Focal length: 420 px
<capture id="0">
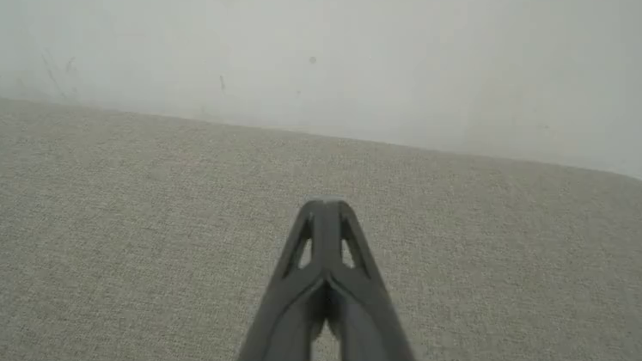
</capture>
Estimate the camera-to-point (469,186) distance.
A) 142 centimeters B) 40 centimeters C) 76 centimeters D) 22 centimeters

B

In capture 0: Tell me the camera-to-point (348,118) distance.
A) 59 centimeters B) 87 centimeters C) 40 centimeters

A

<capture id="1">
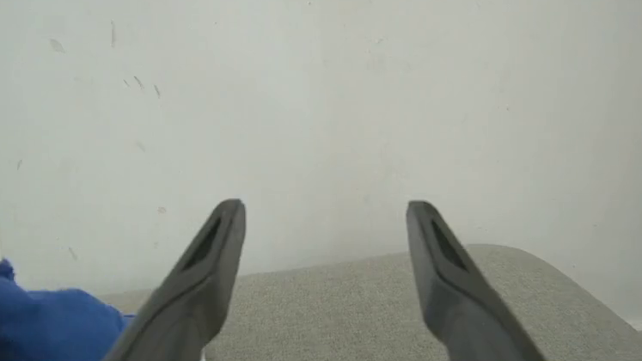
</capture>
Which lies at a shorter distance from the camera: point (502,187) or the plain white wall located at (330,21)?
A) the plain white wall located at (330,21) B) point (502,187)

A

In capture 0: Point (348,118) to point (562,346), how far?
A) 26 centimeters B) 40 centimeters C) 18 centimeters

B

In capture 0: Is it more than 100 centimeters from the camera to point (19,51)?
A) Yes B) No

B

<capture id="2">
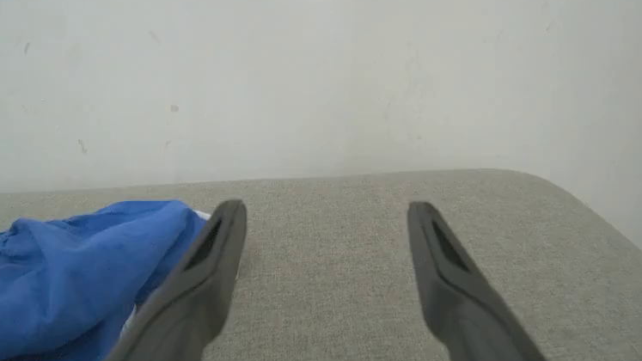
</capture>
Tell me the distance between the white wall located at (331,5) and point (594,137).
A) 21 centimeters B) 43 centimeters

B

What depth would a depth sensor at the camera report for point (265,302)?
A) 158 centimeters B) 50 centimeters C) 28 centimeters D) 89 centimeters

C

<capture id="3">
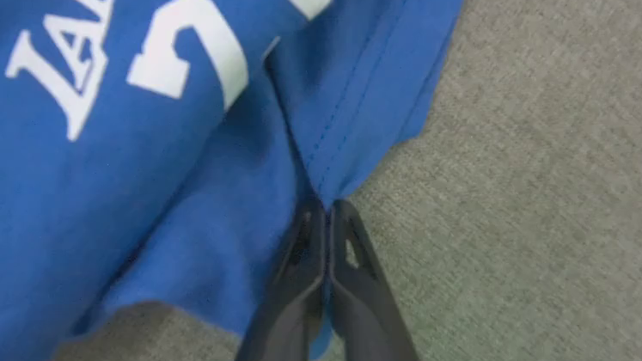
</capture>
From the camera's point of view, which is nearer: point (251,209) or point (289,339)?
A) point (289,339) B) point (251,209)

A

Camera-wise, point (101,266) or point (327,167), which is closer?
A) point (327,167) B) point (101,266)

B

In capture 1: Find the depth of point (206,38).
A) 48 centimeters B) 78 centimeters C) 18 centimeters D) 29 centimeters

A

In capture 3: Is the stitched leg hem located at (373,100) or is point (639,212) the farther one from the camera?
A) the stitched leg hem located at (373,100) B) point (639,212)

B

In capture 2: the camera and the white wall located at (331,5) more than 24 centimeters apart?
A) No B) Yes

B

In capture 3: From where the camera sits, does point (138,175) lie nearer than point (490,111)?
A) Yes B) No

A

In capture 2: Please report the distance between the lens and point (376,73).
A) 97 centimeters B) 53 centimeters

B

